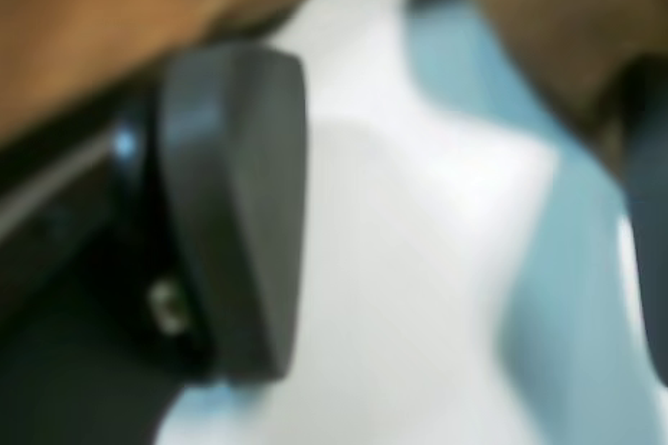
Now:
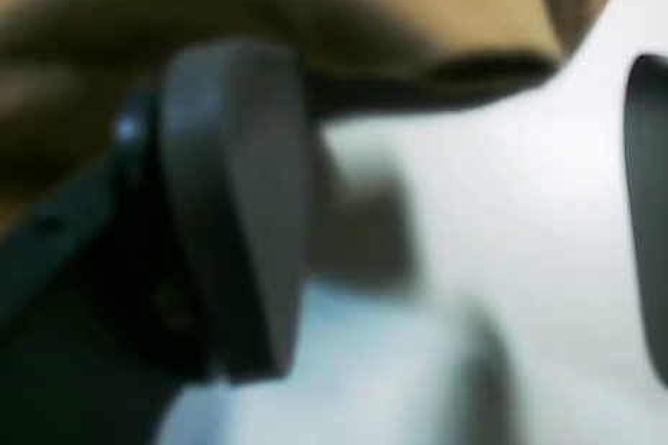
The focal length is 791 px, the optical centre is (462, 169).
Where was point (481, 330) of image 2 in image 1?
out of view
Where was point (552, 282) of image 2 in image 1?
out of view
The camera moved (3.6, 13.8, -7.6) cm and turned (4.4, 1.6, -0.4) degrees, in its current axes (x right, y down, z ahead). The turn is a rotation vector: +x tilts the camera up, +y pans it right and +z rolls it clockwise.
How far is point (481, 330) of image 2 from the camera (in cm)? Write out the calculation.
In image 1: out of view, so can't triangulate
Depth ~ 15.0 cm
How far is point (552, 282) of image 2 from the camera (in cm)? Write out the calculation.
In image 1: out of view, so can't triangulate
Depth ~ 15.5 cm
